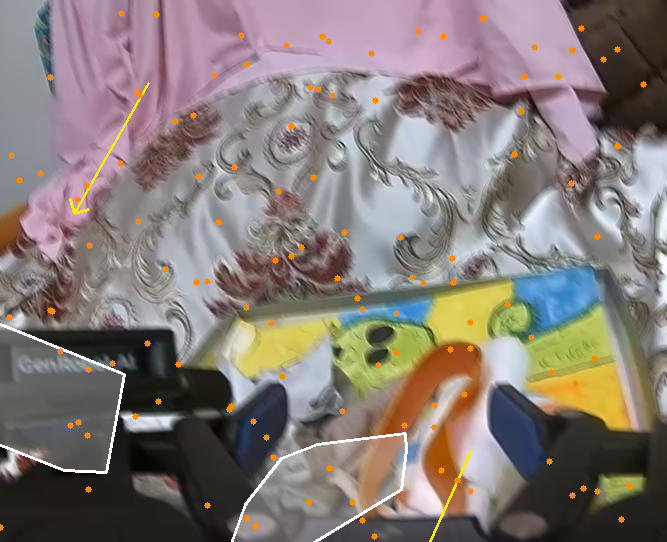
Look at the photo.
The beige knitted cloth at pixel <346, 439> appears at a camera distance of 203 millimetres.
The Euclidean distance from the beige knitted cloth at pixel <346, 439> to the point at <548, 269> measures 238 millimetres.
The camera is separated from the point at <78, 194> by 746 millimetres.
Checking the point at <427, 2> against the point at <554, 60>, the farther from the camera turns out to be the point at <427, 2>.
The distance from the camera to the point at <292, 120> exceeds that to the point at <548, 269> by 187 millimetres.
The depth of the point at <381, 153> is 454 millimetres.
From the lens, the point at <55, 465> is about 69 millimetres away.
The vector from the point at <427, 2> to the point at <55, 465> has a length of 862 millimetres.
